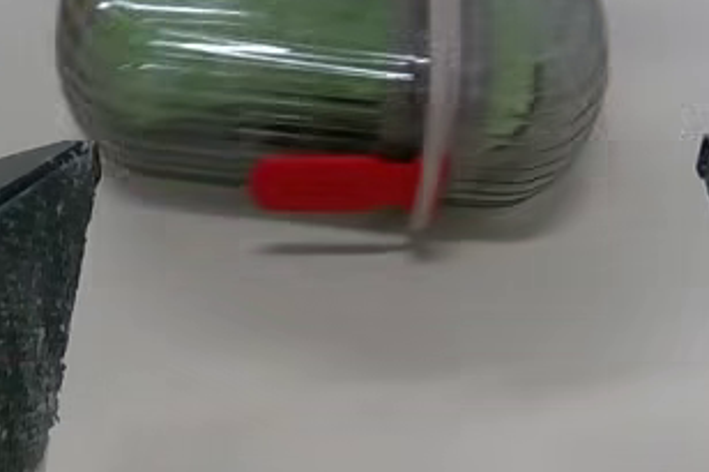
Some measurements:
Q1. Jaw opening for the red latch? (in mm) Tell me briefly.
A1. The red latch: about 11 millimetres.

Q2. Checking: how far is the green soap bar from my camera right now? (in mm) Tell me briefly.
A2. 158 millimetres, roughly.

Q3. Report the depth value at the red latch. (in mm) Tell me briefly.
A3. 161 millimetres from the camera.

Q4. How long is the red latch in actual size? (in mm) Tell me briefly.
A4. Around 30 millimetres long.

